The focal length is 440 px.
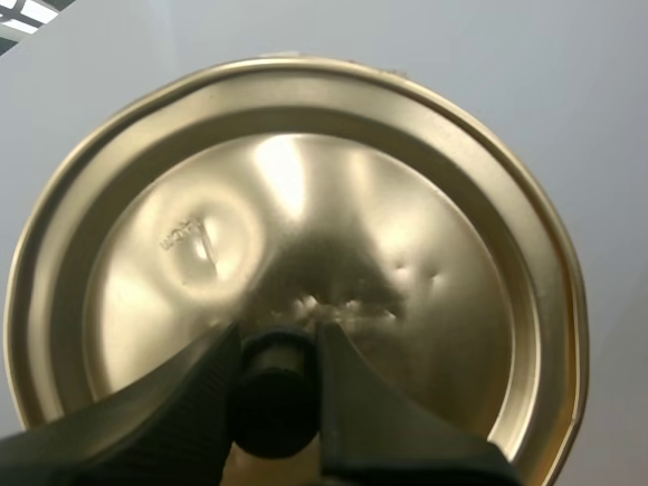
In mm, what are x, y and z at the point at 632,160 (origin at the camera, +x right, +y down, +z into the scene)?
(282, -75, 390)

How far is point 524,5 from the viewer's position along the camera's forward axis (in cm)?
33.1

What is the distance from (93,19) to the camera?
354 mm

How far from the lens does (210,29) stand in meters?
0.34

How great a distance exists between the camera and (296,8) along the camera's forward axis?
33.2 centimetres

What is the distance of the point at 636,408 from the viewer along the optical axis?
502 mm

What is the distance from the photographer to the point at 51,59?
1.182 ft

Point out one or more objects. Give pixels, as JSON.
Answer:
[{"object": "lid", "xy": [296, 221]}]

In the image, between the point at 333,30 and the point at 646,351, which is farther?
the point at 646,351

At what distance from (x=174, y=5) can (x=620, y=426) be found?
2.103ft

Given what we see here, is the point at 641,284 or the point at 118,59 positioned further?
the point at 641,284

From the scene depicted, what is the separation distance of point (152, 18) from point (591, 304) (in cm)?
49.0

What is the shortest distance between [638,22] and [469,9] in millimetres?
145

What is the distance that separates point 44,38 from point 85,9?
0.145ft

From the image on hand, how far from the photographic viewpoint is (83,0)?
0.36 metres

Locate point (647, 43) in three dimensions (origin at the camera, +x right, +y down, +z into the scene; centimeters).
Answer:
(26.9, -16.7, 35.3)

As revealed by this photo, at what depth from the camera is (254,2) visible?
33.2 centimetres
